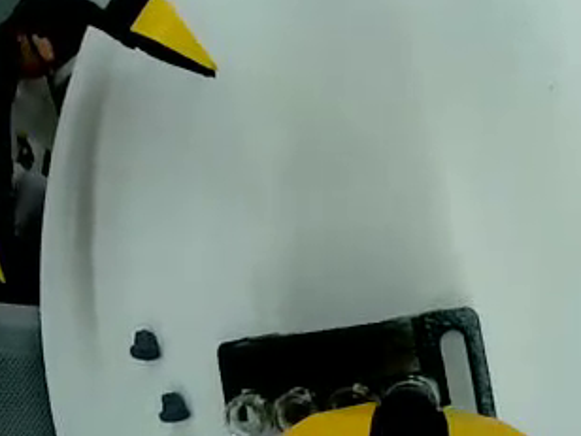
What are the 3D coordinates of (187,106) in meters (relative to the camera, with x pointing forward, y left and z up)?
(0.271, 0.076, 0.076)

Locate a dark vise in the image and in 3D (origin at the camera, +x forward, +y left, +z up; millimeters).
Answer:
(346,357), at (148, -20, -54)

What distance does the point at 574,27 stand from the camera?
0.629 ft

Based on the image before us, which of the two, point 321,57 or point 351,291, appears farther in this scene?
point 321,57

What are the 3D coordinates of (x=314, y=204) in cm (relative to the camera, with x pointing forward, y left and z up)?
(21.8, -1.3, 0.7)

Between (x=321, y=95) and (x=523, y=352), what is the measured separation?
18.4cm

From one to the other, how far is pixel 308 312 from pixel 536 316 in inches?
4.57

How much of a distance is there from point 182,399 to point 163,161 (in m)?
0.151

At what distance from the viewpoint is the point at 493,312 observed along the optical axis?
172mm

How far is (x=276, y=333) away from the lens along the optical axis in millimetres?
207

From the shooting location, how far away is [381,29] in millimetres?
236

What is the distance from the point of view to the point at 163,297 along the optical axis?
238 millimetres

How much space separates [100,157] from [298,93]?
0.546ft

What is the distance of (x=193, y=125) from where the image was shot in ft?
0.866

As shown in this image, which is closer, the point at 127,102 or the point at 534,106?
the point at 534,106

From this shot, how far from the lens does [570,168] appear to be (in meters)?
0.173

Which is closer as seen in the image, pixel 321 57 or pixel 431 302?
pixel 431 302

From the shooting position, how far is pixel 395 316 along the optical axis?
18.8cm
